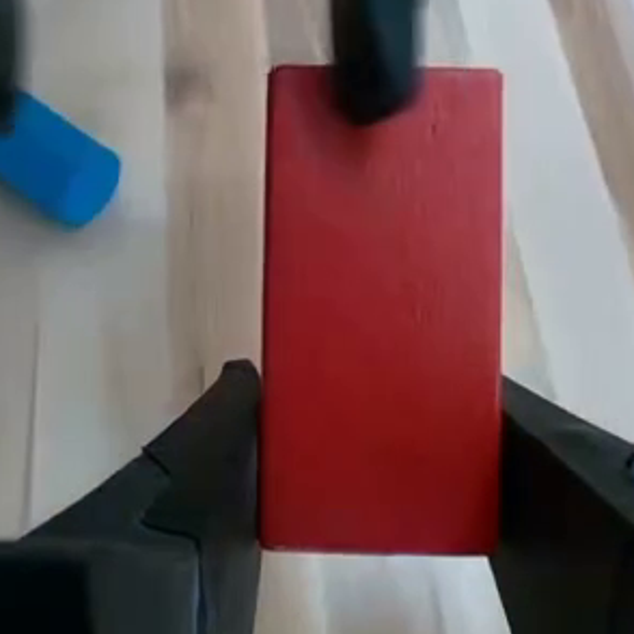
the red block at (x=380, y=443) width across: 2.9 centimetres.
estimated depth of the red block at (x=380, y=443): 8.7 centimetres.
